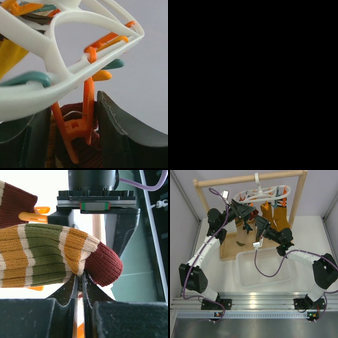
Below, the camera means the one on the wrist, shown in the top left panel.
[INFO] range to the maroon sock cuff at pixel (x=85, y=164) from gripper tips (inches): 1.8
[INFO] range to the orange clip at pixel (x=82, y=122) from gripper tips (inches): 0.9
